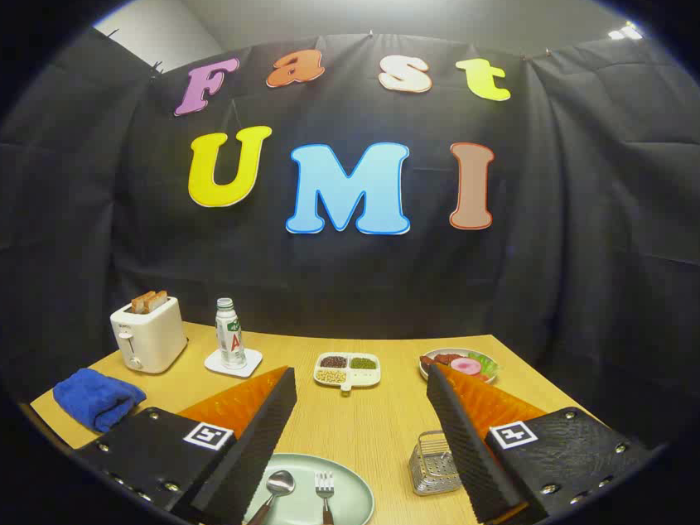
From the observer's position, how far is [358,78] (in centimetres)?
69.8

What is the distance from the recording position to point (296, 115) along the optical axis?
2.380 feet

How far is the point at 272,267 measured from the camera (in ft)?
2.563

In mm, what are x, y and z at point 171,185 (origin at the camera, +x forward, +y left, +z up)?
(773, 632, 307)

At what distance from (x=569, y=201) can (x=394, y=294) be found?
680 mm

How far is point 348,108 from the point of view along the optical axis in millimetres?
713

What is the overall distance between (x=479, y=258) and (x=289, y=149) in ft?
2.237

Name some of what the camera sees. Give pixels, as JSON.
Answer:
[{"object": "plate", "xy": [349, 505]}, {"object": "holder", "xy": [434, 464]}]

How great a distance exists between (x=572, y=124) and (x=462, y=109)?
408 millimetres

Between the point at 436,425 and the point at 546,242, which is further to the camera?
the point at 546,242

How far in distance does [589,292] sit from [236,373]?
1.013 metres

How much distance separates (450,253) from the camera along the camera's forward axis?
0.747m

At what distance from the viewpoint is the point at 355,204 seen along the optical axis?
74.7 cm

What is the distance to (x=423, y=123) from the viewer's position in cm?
70.5

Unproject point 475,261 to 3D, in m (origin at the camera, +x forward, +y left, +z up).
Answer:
(0.745, -0.369, 0.005)

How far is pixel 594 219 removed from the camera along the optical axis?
1.866 feet

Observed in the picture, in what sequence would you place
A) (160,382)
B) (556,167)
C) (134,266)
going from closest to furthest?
(160,382) → (556,167) → (134,266)

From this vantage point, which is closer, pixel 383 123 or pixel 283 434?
pixel 283 434
